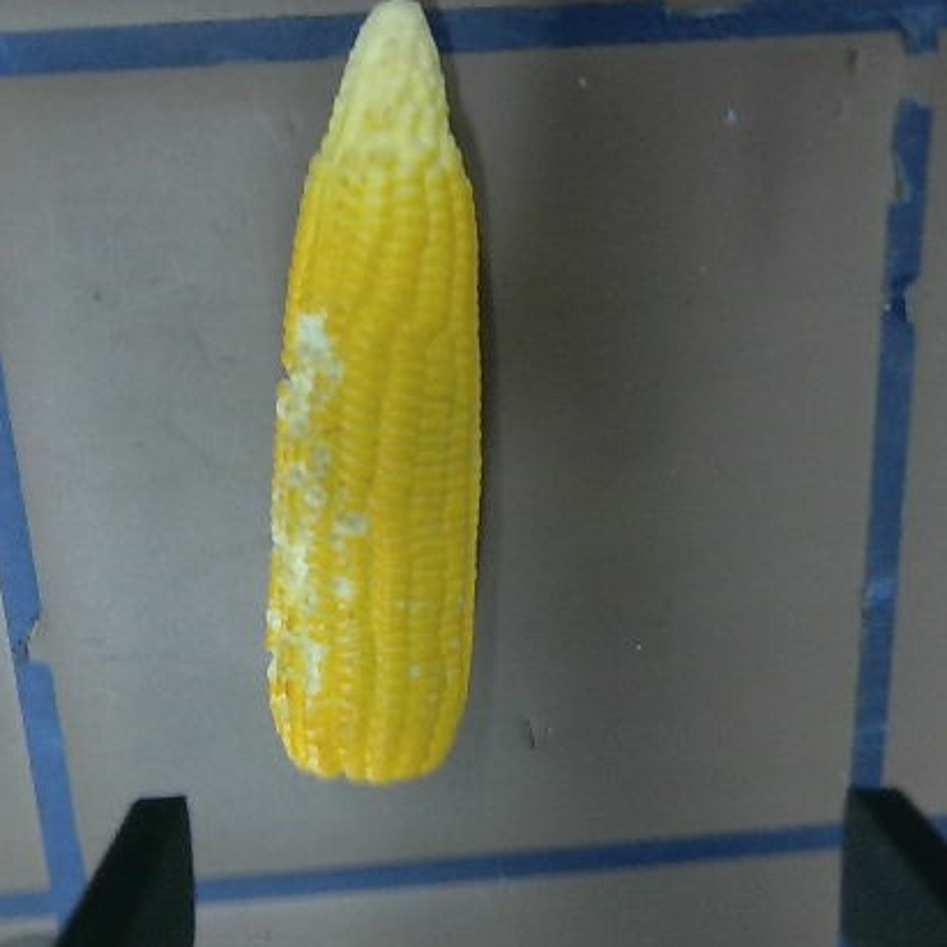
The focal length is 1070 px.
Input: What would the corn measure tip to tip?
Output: About 18.3 cm.
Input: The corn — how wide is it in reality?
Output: About 4.6 cm.
